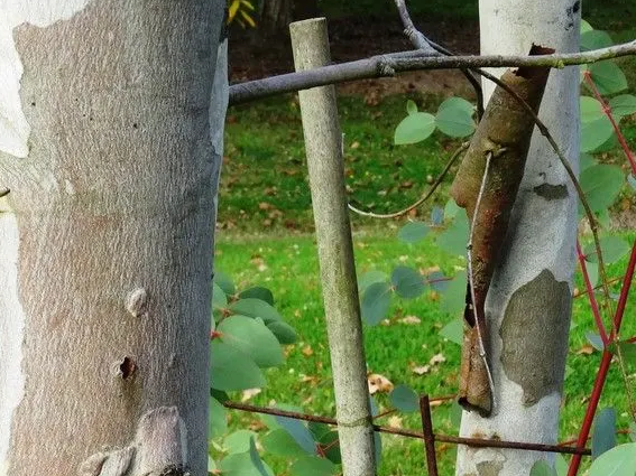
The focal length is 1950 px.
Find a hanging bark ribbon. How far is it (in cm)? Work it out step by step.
Position in the image: (492, 210)
Edges: (464, 406), (533, 47)
Apparent span = sqrt((533 - 464)**2 + (406 - 47)**2) = 366 px
Real span ~ 22.1 cm
Distance from the camera = focal length * real span / apparent span = 1950 * 22.1 / 366 = 117.7 cm
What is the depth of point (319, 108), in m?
1.229
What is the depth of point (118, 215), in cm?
86.5
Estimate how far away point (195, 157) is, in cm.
87.6
